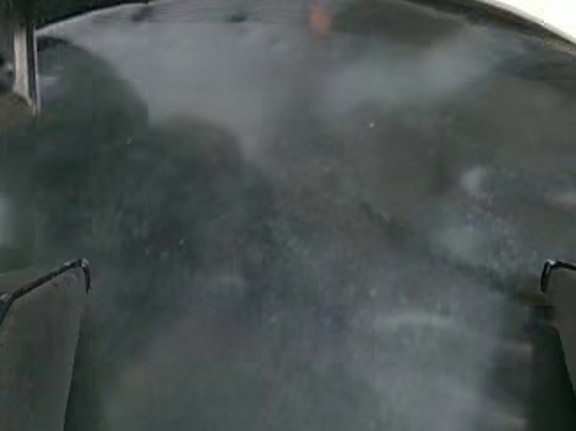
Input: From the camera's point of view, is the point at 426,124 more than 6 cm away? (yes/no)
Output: Yes.
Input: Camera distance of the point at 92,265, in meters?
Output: Approximately 0.121 m.
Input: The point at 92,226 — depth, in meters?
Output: Approximately 0.126 m.
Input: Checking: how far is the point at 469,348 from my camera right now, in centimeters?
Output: Approximately 10.4 cm.
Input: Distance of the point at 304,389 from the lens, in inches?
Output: Approximately 4.0 in.
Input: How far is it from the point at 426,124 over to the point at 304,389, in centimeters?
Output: Approximately 5.7 cm.
